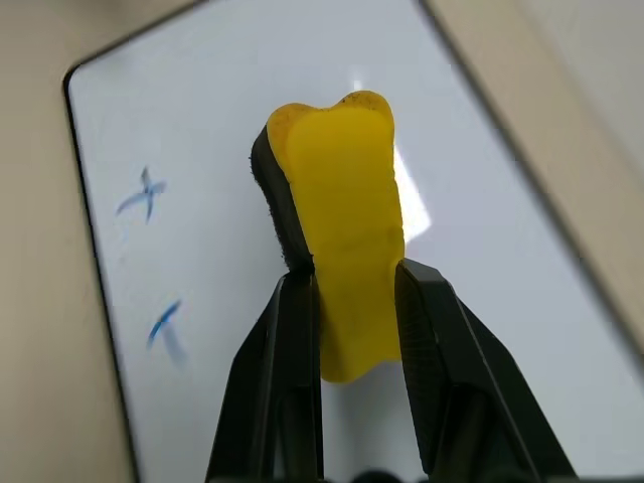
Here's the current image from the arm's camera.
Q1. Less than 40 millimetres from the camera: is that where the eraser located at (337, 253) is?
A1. no

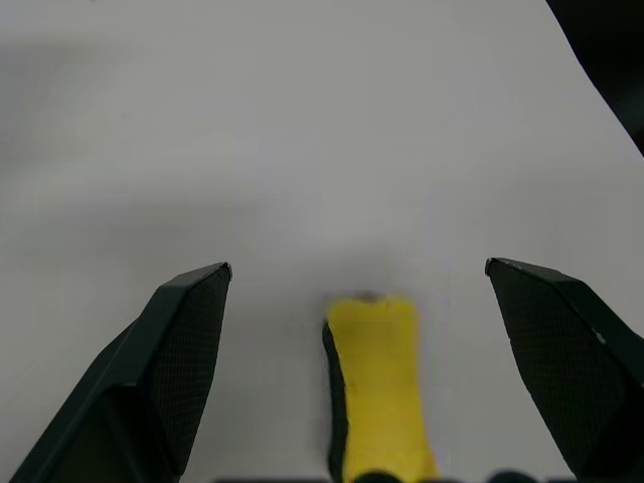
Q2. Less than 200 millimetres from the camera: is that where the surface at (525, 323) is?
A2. yes

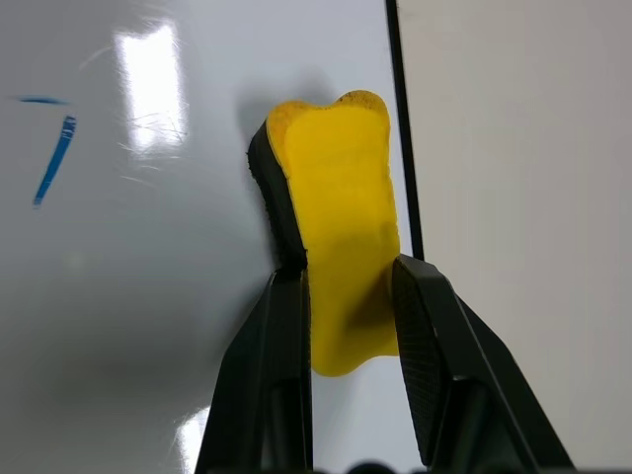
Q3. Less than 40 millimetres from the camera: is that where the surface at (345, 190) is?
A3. no

